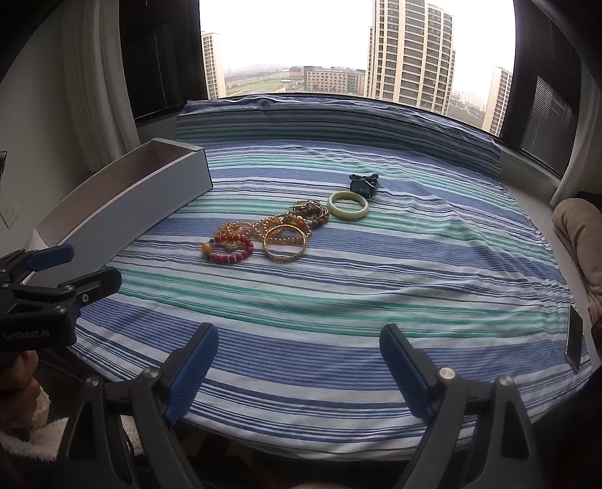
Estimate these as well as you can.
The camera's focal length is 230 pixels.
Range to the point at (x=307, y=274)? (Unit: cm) 32 cm
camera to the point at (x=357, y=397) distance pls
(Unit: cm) 21 cm
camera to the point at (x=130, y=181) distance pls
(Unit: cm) 54 cm
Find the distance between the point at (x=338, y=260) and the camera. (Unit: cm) 33 cm
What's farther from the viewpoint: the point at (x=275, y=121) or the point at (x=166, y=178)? the point at (x=275, y=121)
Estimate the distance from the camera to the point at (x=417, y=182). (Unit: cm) 49 cm
